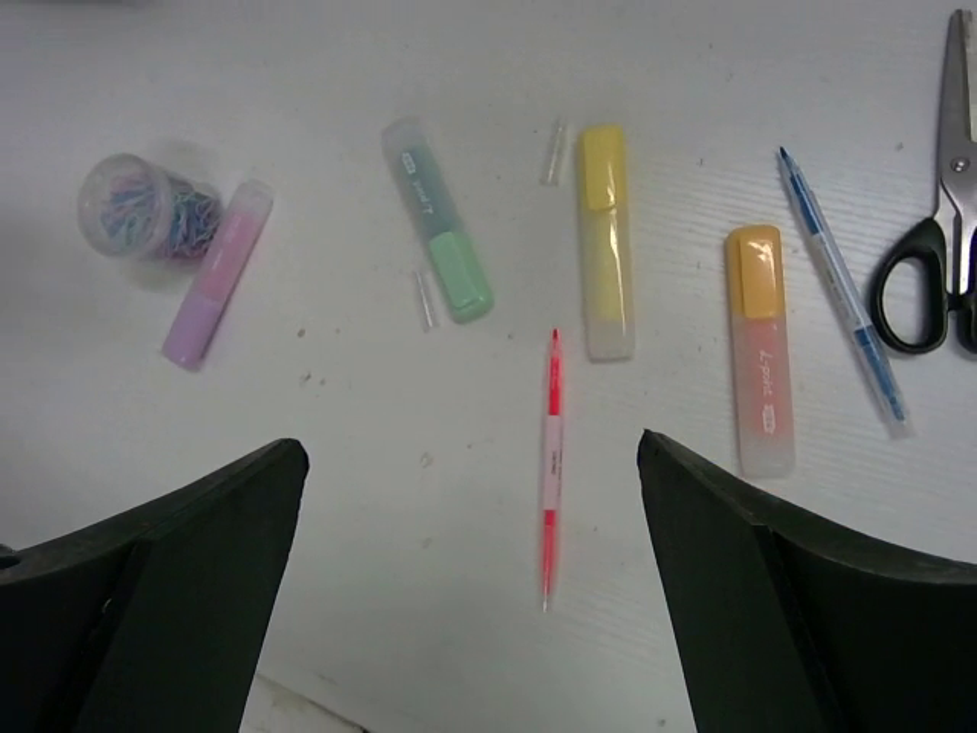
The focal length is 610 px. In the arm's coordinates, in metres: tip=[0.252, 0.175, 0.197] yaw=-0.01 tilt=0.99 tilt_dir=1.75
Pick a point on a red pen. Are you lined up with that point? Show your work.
Red pen: pixel (554, 416)
Where the gripper would land if lowered vertically: (576, 435)
Gap right in the picture: about -0.010 m
Gap up in the picture: about 0.010 m
Picture right, in the arm's axes = (cos(yaw), sin(yaw)) = (cos(-0.01), sin(-0.01)) = (1.000, -0.010)
Picture up, in the arm's axes = (-sin(yaw), cos(yaw)) = (0.010, 1.000)
Move = gap right * picture right + gap up * picture up = -0.010 * (1.000, -0.010) + 0.010 * (0.010, 1.000) = (-0.010, 0.010) m
Target = tip + move = (0.252, 0.175) + (-0.010, 0.010) = (0.242, 0.185) m
Distance to move = sqrt((-0.010)^2 + 0.010^2) = 0.014 m
Lined up (within 0.02 m)? 0.014 < 0.02, so yes
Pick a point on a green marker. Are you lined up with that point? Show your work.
Green marker: pixel (438, 225)
Where the gripper would land if lowered vertically: (576, 435)
Gap right in the picture: about -0.068 m
Gap up in the picture: about 0.113 m
Picture right, in the arm's axes = (cos(yaw), sin(yaw)) = (cos(-0.01), sin(-0.01)) = (1.000, -0.010)
Picture up, in the arm's axes = (-sin(yaw), cos(yaw)) = (0.010, 1.000)
Move = gap right * picture right + gap up * picture up = -0.068 * (1.000, -0.010) + 0.113 * (0.010, 1.000) = (-0.067, 0.114) m
Target = tip + move = (0.252, 0.175) + (-0.067, 0.114) = (0.185, 0.289) m
Distance to move = sqrt((-0.067)^2 + 0.114^2) = 0.132 m
Lined up (within 0.02 m)? 0.132 >= 0.02, so no
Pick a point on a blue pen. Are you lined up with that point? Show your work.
Blue pen: pixel (822, 245)
Where the gripper would land if lowered vertically: (576, 435)
Gap right in the picture: about 0.118 m
Gap up in the picture: about 0.086 m
Picture right, in the arm's axes = (cos(yaw), sin(yaw)) = (cos(-0.01), sin(-0.01)) = (1.000, -0.010)
Picture up, in the arm's axes = (-sin(yaw), cos(yaw)) = (0.010, 1.000)
Move = gap right * picture right + gap up * picture up = 0.118 * (1.000, -0.010) + 0.086 * (0.010, 1.000) = (0.119, 0.085) m
Target = tip + move = (0.252, 0.175) + (0.119, 0.085) = (0.371, 0.260) m
Distance to move = sqrt(0.119^2 + 0.085^2) = 0.146 m
Lined up (within 0.02 m)? 0.146 >= 0.02, so no
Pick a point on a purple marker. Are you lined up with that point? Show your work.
Purple marker: pixel (249, 209)
Where the gripper would land if lowered vertically: (576, 435)
Gap right in the picture: about -0.191 m
Gap up in the picture: about 0.137 m
Picture right, in the arm's axes = (cos(yaw), sin(yaw)) = (cos(-0.01), sin(-0.01)) = (1.000, -0.010)
Picture up, in the arm's axes = (-sin(yaw), cos(yaw)) = (0.010, 1.000)
Move = gap right * picture right + gap up * picture up = -0.191 * (1.000, -0.010) + 0.137 * (0.010, 1.000) = (-0.190, 0.139) m
Target = tip + move = (0.252, 0.175) + (-0.190, 0.139) = (0.062, 0.314) m
Distance to move = sqrt((-0.190)^2 + 0.139^2) = 0.235 m
Lined up (within 0.02 m)? 0.235 >= 0.02, so no
